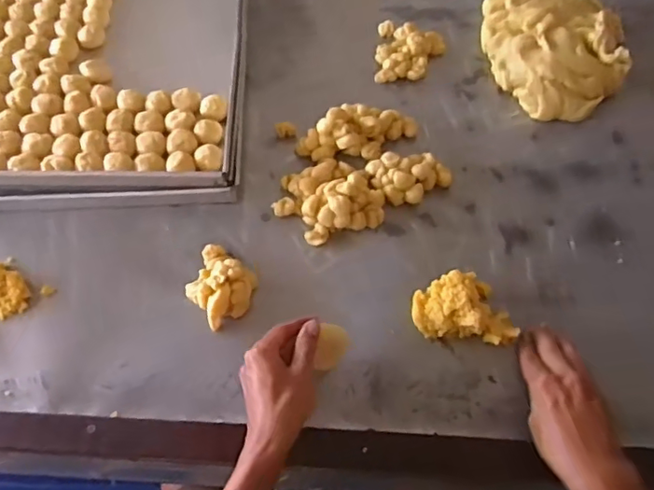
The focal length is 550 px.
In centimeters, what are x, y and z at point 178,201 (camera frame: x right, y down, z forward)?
(-18.5, -5.4, 67.1)

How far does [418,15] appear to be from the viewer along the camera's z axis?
89.2cm

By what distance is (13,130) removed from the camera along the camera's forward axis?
0.680m

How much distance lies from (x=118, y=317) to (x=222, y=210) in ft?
0.604

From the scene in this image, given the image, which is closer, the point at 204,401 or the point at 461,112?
the point at 204,401

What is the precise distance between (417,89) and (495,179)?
181 mm

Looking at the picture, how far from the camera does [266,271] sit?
644 millimetres

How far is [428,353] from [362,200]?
0.193 m

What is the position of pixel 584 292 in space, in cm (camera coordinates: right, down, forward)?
(28.4, 5.3, 62.7)

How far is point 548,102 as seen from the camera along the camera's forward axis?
74.8 centimetres

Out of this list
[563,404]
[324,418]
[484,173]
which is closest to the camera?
[563,404]

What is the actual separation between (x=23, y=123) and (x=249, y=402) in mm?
483

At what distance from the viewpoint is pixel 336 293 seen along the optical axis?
0.631m

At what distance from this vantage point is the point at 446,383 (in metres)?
0.569

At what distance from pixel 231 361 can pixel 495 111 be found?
1.604 feet

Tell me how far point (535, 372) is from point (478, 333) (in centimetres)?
6.6

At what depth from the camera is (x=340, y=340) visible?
563 mm

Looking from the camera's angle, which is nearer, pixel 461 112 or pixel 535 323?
pixel 535 323

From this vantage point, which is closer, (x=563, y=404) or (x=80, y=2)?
(x=563, y=404)

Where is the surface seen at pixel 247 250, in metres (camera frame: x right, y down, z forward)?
(-0.096, 0.007, 0.656)

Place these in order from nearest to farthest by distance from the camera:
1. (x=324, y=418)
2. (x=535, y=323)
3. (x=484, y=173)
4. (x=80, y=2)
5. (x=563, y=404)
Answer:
(x=563, y=404) < (x=324, y=418) < (x=535, y=323) < (x=484, y=173) < (x=80, y=2)

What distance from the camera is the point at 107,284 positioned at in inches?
24.48

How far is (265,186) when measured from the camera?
2.329ft
